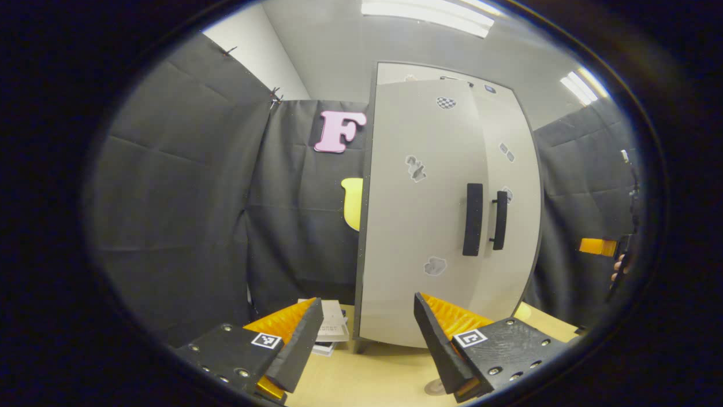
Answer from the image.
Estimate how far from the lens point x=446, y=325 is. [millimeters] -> about 82 millimeters
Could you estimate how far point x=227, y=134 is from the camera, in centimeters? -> about 67.4 centimeters
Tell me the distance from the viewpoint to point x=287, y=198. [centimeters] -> about 91.0 centimeters
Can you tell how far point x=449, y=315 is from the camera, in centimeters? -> about 9.3 centimeters
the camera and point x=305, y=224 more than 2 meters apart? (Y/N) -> N
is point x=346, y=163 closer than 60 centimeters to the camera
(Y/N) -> N
